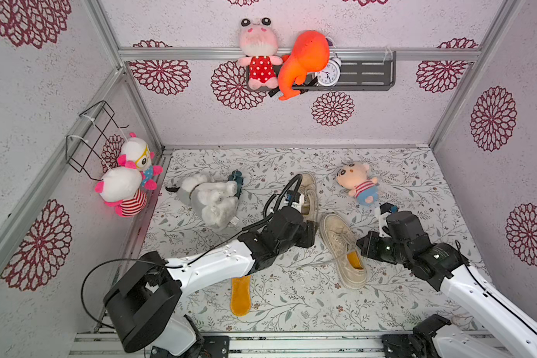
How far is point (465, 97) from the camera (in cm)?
106.2
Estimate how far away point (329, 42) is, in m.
0.860
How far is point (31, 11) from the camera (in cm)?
63.8
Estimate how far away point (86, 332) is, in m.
0.824
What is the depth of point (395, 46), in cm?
94.9
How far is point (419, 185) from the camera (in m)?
1.110
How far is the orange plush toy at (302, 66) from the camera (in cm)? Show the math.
Edges: (286, 99), (319, 33)
True size ~ 21.4 cm
Apparent size = sqrt((319 - 286)**2 + (99 - 33)**2) = 74 px
Focal length ~ 290 px
Depth = focal length * true size / apparent size = 290 * 21.4 / 74 = 83.9 cm
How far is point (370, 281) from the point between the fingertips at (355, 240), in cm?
16.8
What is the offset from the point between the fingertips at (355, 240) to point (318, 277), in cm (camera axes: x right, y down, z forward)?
-9.6, 13.1, 7.7
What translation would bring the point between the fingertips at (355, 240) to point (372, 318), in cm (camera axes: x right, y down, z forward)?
4.7, 22.0, 0.3
